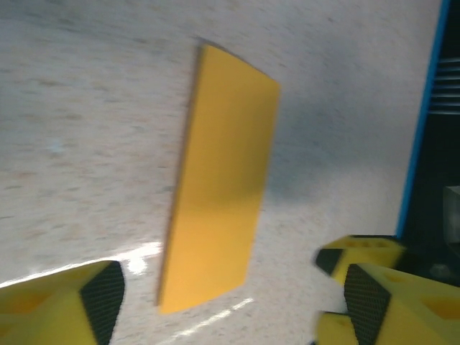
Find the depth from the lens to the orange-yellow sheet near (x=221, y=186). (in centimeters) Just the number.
22.5

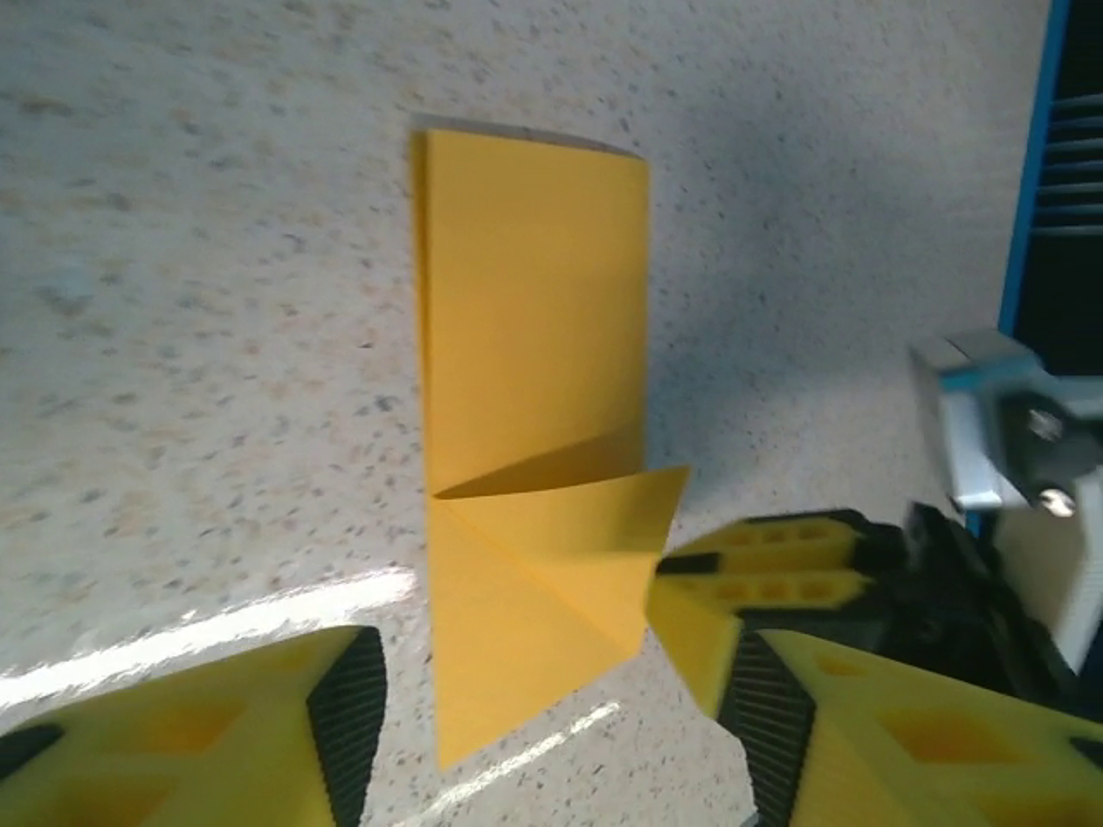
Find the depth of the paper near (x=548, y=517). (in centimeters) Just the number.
22.4

